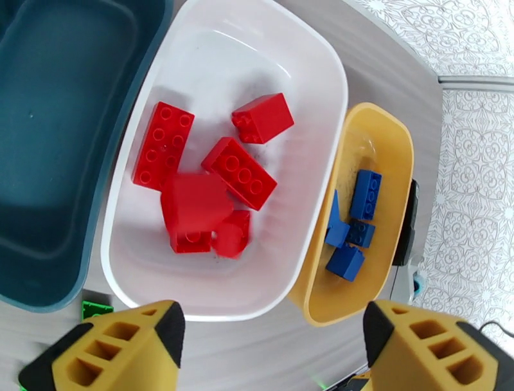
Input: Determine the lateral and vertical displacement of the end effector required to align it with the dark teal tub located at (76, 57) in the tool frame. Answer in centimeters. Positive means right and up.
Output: -14.7, 10.9
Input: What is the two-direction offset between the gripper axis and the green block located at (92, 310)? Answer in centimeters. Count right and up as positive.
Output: -15.6, -9.4
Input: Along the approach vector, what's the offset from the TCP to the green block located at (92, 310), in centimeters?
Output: 5.7
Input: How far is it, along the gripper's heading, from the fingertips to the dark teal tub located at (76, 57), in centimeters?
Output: 11.9
